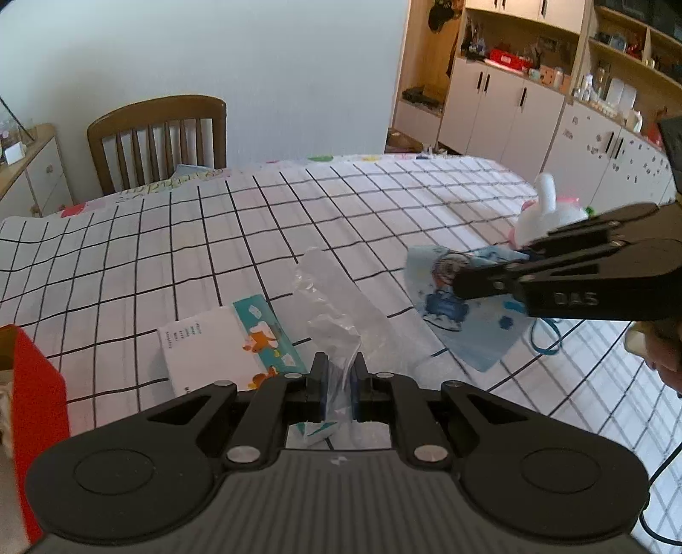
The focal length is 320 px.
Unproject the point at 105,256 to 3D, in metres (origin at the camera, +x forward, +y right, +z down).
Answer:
(0.267, -0.241, -0.029)

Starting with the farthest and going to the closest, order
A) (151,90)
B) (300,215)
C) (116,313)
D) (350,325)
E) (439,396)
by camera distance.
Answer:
(151,90) → (300,215) → (116,313) → (350,325) → (439,396)

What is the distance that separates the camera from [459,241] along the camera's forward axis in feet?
1.14

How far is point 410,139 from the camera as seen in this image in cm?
263.7

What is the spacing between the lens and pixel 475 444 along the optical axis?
2.42 inches

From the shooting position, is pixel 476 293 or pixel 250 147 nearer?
pixel 476 293

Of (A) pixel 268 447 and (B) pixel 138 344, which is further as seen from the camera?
(B) pixel 138 344

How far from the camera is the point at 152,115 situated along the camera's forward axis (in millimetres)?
712

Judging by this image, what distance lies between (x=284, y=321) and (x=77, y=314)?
0.19 meters

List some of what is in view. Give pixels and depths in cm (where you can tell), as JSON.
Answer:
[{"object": "mask", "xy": [452, 298], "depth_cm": 19.1}, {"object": "clear plastic bag", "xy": [337, 298]}, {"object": "table", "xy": [213, 239], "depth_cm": 30.3}, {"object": "flat white packet", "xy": [222, 350], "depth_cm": 19.1}, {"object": "wooden chair", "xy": [160, 137], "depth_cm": 79.7}]

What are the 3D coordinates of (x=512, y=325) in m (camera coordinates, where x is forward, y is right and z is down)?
(0.171, 0.105, 0.025)

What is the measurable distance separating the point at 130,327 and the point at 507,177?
0.64m

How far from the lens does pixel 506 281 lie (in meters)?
0.15

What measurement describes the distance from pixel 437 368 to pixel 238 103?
3.399 feet

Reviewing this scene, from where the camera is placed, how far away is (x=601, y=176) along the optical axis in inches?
52.28

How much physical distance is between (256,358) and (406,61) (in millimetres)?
3146

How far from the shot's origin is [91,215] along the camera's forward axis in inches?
12.43

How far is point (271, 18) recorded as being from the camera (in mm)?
739
